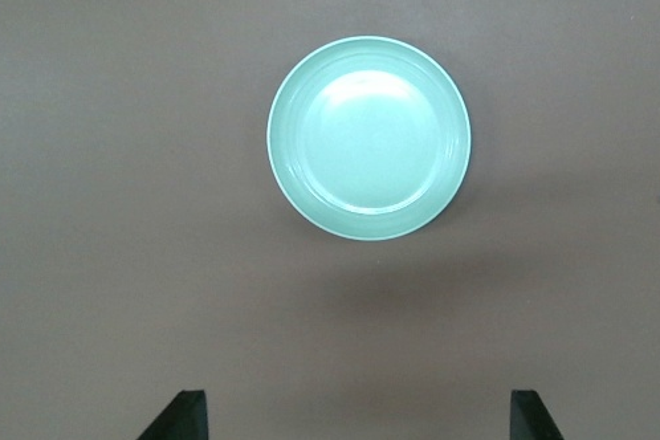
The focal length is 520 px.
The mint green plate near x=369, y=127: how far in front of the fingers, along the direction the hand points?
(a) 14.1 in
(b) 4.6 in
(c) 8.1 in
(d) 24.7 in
(a) 14.1 in

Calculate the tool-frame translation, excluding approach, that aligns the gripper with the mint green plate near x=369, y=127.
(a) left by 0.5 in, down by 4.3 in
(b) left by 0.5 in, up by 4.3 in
(b) left by 0.5 in, up by 4.3 in

